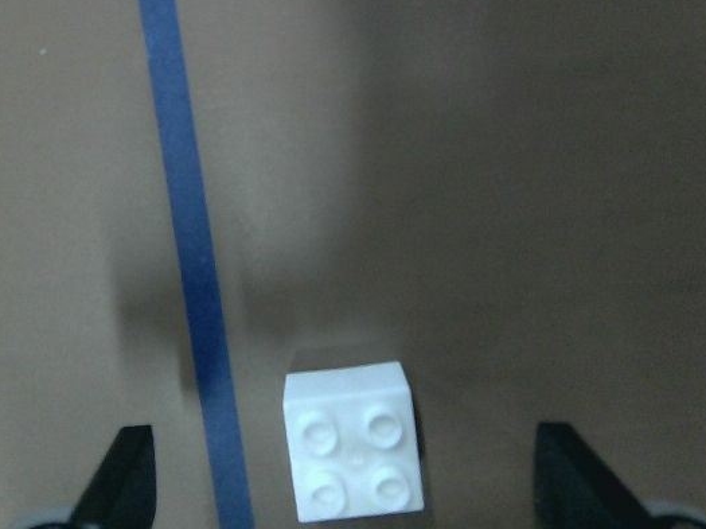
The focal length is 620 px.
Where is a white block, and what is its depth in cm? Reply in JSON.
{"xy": [347, 417], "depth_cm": 16.4}
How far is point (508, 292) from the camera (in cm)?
17.9
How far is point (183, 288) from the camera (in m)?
0.183
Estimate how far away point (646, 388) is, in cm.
18.0
